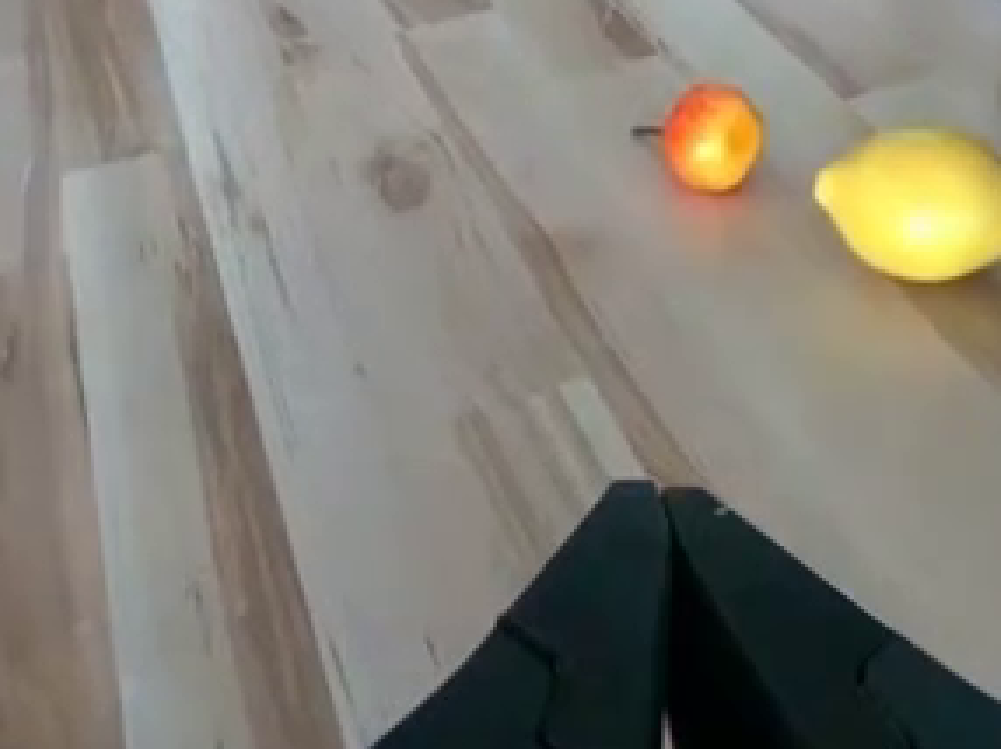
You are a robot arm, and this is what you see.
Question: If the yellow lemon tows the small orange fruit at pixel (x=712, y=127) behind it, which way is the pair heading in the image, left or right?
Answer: Right

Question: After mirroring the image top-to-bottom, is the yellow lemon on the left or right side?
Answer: Right

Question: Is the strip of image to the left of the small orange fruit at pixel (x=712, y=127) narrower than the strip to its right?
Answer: No

